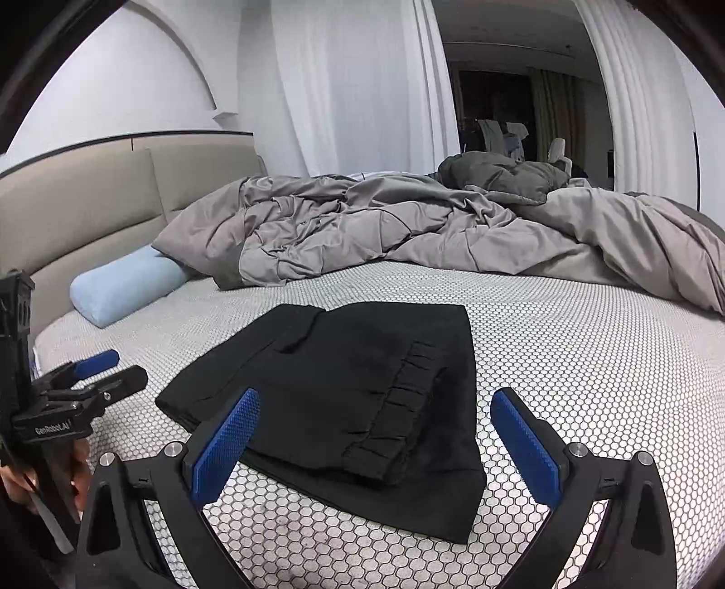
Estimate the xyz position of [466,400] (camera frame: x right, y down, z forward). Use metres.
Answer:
(0.085, 0.080, 0.227)

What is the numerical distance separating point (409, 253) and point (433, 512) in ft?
1.957

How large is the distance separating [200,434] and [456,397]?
210 mm

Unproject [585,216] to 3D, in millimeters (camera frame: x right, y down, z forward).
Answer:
(474, -205, 454)

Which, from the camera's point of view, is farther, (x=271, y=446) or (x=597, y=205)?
(x=597, y=205)

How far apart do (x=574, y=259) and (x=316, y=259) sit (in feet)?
2.036

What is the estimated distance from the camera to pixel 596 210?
1.405 ft

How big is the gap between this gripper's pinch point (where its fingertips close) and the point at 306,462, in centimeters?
9.8

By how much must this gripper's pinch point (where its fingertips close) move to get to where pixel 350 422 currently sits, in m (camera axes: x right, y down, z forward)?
(-0.017, 0.054, 0.080)

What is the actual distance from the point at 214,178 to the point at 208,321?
143.8 cm

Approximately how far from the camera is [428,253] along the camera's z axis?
645 millimetres

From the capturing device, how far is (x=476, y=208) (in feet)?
2.088

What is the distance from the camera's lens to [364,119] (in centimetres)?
191.7

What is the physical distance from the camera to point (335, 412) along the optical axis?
22.2 cm

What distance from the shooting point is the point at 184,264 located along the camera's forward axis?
798 mm

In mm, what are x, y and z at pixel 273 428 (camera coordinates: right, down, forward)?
(-81, 100, 209)

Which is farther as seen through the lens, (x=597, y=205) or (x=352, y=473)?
(x=597, y=205)

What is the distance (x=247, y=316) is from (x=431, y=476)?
1.481 feet

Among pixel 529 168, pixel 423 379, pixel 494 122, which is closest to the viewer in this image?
pixel 423 379

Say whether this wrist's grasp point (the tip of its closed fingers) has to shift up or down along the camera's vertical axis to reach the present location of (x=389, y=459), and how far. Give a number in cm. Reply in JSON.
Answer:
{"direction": "down", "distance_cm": 6.5}

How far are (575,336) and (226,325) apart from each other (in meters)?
0.577

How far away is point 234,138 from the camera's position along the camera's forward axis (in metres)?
1.618

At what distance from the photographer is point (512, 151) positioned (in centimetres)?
314.9

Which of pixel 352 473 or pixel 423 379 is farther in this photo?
pixel 423 379

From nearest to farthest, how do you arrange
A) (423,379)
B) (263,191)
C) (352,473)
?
1. (352,473)
2. (423,379)
3. (263,191)

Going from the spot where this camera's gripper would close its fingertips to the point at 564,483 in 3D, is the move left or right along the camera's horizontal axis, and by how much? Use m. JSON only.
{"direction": "right", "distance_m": 0.052}

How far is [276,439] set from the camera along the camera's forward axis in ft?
0.650
